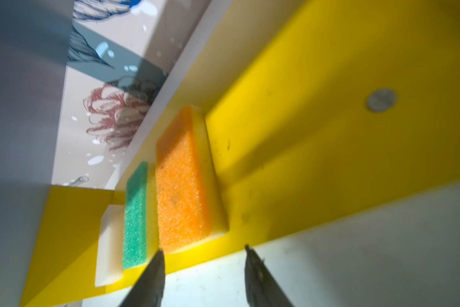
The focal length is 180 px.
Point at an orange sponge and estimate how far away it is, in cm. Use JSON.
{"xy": [192, 221], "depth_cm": 13.1}
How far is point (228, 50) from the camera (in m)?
0.169
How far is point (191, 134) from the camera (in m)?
0.157
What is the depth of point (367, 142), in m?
0.078
